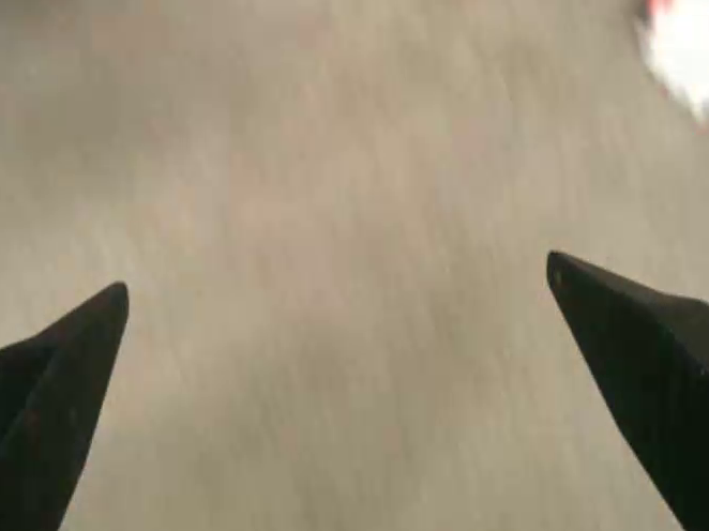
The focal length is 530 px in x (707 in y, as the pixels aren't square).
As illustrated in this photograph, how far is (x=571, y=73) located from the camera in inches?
16.62

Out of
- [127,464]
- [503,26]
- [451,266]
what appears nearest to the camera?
[127,464]

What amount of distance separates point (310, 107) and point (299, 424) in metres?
0.180

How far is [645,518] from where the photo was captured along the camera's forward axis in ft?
0.908

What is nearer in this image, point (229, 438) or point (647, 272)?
point (229, 438)

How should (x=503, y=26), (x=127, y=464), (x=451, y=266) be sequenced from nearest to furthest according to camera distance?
(x=127, y=464), (x=451, y=266), (x=503, y=26)

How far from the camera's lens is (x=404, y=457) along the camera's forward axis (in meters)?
0.276

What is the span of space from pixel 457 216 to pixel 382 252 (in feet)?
0.179

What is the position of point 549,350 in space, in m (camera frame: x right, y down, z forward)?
(0.108, 0.035, 0.313)

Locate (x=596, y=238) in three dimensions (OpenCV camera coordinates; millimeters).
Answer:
(151, -14, 351)

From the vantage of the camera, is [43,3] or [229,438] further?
[43,3]

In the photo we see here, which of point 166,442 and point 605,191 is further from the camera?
point 605,191

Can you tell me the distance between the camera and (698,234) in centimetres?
36.1

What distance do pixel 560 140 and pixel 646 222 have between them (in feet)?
0.220

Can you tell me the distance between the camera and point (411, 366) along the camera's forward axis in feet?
0.979

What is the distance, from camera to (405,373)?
0.297m

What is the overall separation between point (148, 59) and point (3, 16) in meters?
0.132

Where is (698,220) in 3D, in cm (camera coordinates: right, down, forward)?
(22.2, -2.3, 36.7)

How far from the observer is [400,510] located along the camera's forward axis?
265mm

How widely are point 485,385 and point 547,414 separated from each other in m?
0.033

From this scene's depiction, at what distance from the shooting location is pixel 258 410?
10.95 inches

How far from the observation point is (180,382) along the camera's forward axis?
27.9cm

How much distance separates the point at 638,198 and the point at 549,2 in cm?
16.3
